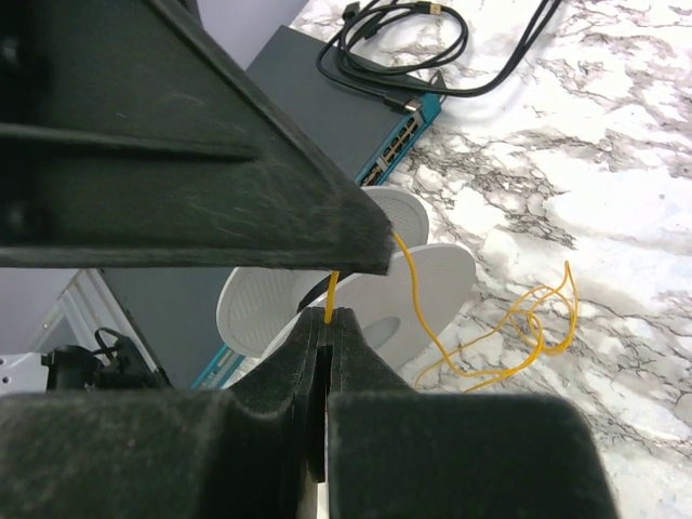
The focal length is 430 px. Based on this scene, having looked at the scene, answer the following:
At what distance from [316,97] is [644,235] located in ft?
1.263

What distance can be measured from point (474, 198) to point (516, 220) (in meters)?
0.050

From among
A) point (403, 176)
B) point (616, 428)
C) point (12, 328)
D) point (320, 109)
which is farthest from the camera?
point (12, 328)

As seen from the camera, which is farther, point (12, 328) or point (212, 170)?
point (12, 328)

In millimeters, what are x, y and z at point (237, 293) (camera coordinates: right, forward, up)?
(-80, 303, -23)

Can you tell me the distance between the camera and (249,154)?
0.087m

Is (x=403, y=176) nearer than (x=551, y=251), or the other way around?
(x=551, y=251)

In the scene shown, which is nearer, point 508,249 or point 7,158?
point 7,158

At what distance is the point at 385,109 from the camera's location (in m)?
0.474

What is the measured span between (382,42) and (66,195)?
571 mm

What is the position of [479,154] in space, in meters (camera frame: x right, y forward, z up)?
(0.140, 0.454, 0.115)

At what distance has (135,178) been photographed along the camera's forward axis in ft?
0.281

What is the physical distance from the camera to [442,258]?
28.9 cm

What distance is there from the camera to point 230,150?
8.7 centimetres

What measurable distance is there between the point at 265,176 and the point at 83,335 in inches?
27.71

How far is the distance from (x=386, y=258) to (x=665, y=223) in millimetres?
369

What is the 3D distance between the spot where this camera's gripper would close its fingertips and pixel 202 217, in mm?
72

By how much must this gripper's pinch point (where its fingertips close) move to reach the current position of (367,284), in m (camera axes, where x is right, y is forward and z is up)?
(0.017, 0.111, 0.006)

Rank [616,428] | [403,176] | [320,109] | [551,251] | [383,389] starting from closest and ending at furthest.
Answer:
[383,389] → [616,428] → [551,251] → [403,176] → [320,109]

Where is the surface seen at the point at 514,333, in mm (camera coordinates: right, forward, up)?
(149, 381, -65)

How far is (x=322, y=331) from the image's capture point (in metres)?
0.114

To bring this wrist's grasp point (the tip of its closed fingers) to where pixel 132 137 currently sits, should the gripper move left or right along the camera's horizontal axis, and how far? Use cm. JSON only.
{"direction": "left", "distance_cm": 3.7}

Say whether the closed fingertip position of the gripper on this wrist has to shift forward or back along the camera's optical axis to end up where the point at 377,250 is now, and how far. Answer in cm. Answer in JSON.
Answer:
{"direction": "back", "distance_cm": 5.6}

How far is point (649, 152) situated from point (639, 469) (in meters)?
0.267

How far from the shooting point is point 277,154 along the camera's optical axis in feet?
0.290

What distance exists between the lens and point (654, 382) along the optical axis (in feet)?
1.062

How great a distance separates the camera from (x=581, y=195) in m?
0.393
